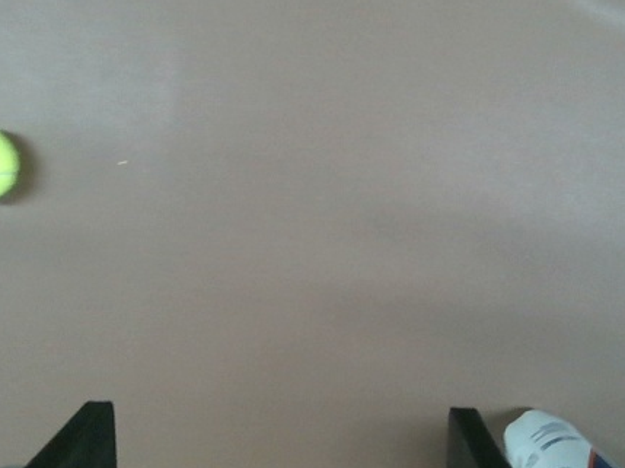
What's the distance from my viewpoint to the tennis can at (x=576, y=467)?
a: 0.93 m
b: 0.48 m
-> b
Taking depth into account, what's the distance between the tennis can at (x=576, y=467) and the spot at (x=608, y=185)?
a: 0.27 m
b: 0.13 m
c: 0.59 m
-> a
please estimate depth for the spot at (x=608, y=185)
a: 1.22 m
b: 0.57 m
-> b
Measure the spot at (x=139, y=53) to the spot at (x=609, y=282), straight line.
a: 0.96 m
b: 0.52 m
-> b
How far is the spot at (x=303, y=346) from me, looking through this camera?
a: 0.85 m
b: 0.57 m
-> b
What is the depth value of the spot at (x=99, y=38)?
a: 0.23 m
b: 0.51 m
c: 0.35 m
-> b
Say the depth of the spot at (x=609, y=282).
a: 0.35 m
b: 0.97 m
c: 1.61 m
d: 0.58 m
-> d
